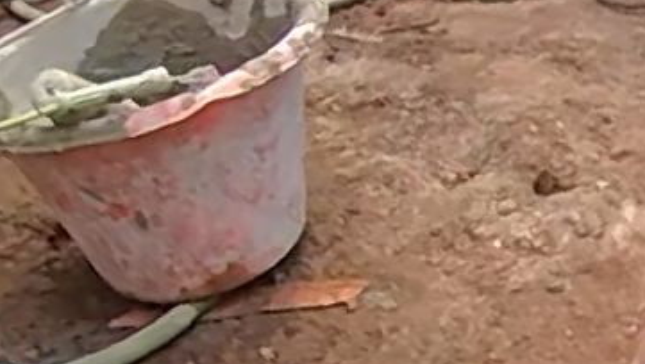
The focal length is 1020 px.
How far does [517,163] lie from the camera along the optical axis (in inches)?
39.53

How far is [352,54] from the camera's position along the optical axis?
1.268 m

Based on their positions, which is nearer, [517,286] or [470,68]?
[517,286]

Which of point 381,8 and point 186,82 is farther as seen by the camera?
point 381,8

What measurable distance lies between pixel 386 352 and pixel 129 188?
23.8 centimetres

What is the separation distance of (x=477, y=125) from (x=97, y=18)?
1.347 feet

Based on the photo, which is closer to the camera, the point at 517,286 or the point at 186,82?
the point at 186,82

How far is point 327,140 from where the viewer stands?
1.087 metres

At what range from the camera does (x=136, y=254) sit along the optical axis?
819 millimetres

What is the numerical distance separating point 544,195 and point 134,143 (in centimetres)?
40.3

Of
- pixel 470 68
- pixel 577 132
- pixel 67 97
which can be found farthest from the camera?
pixel 470 68

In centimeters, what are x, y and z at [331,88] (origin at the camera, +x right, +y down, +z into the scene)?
(1.0, -11.0, 118.7)

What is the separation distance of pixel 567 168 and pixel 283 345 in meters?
0.354

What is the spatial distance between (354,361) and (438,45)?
57.7cm

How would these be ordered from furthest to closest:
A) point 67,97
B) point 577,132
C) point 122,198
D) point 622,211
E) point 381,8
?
1. point 381,8
2. point 577,132
3. point 622,211
4. point 122,198
5. point 67,97

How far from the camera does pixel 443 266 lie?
2.901 ft

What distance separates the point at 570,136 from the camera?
104.0cm

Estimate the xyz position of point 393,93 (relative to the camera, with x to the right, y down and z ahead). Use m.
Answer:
(0.082, -0.101, 1.160)

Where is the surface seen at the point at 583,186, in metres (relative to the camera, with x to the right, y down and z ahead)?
(0.241, 0.004, 0.937)

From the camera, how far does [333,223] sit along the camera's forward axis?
958 mm

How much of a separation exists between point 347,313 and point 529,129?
0.329 metres

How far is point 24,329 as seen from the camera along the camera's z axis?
86.6cm

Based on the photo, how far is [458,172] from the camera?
1.017m
